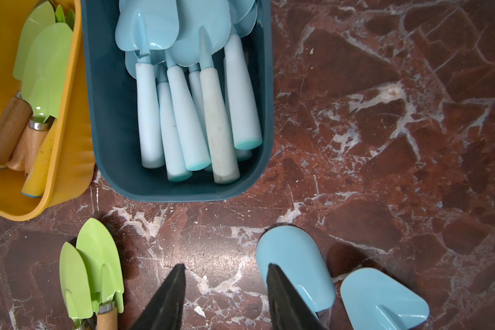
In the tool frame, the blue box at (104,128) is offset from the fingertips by 0.122 m to the left, 0.037 m up and 0.116 m forward.
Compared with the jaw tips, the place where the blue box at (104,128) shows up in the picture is higher.
